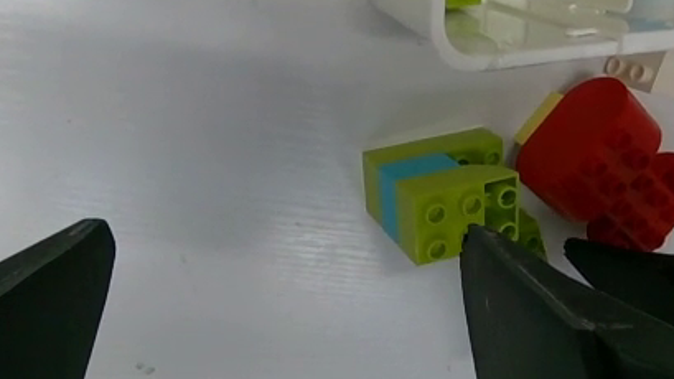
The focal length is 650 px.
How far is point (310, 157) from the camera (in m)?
0.30
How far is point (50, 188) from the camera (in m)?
0.27
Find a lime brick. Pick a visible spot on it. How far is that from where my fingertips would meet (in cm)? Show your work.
Where the fingertips would meet: pixel (276, 238), depth ≈ 14.9 cm
Lime brick: pixel (444, 201), depth ≈ 25.6 cm
Forward = object depth − fingertip depth = 25.6 − 14.9 = 10.7 cm
Right of the fingertips ≈ 6.2 cm
Down from the fingertips ≈ -0.2 cm
Distance = √(forward² + right² + down²) = √(10.7² + 6.2² + (-0.2)²) = 12.4 cm
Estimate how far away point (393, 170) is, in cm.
28.2
